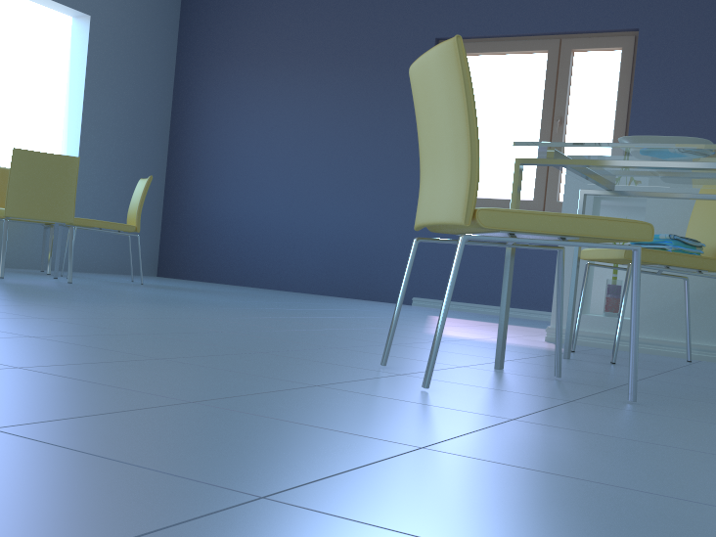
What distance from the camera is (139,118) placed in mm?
7328

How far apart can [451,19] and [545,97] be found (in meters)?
0.95

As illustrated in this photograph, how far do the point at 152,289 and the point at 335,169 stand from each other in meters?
2.17

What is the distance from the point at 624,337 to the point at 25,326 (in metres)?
2.29

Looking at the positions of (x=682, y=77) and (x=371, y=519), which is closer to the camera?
(x=371, y=519)

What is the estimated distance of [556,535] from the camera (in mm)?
778

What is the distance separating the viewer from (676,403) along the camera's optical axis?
1865 mm

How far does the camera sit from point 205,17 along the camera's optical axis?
751cm

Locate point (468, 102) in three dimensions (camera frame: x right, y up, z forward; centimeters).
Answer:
(22, 33, 171)

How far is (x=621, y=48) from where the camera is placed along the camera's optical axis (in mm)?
5786

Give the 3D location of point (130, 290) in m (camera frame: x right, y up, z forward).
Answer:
(-1.23, -0.12, 4.74)

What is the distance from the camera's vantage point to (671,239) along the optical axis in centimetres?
284

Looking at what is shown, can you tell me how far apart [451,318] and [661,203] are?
1.74 m

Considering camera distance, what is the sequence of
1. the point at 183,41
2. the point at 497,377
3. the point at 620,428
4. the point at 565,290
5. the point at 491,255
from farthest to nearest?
1. the point at 183,41
2. the point at 491,255
3. the point at 565,290
4. the point at 497,377
5. the point at 620,428

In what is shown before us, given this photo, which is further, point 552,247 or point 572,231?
point 552,247

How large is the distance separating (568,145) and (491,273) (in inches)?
157

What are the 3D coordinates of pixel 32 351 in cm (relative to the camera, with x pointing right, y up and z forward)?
(-65, -17, 175)

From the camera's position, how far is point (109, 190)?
710 cm

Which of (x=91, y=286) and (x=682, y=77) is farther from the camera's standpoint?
(x=682, y=77)

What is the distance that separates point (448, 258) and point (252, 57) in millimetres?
2456

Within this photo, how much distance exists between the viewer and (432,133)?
6.13 ft

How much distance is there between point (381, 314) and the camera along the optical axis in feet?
15.2

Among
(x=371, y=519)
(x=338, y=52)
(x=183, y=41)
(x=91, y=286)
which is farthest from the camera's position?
(x=183, y=41)
